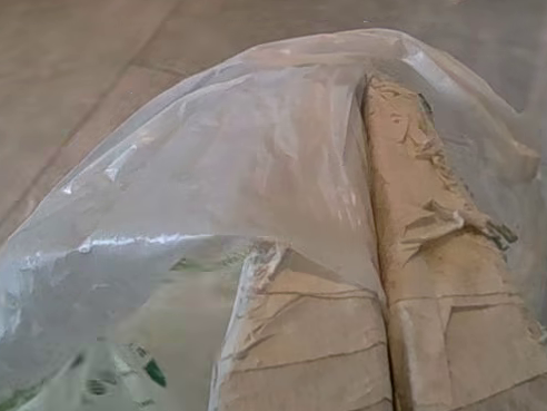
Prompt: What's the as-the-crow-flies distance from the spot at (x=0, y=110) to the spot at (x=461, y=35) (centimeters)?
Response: 72.4

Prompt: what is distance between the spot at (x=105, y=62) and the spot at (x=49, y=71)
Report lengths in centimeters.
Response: 8.7

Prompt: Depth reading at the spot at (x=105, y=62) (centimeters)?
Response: 113.7

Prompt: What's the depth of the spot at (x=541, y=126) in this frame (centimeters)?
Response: 100.2

